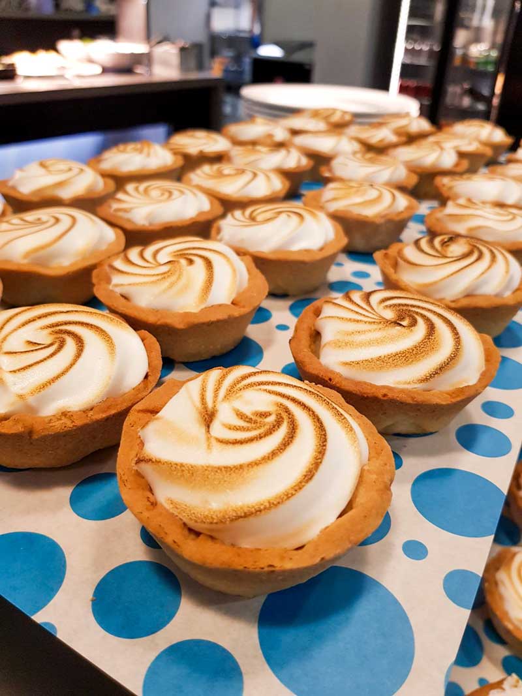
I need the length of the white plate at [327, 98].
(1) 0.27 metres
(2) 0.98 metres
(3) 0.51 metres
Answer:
(1)
